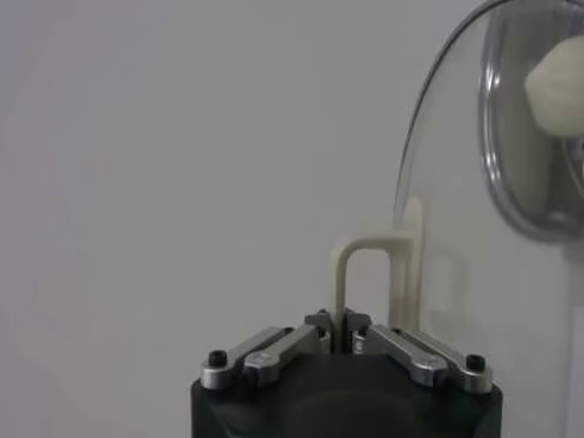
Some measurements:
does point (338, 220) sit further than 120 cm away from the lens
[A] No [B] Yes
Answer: A
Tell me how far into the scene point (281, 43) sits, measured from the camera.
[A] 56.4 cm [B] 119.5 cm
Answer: A
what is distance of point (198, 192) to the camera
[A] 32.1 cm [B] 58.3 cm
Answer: B
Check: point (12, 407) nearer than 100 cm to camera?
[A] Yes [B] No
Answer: A
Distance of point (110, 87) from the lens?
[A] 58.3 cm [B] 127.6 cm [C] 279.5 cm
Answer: A
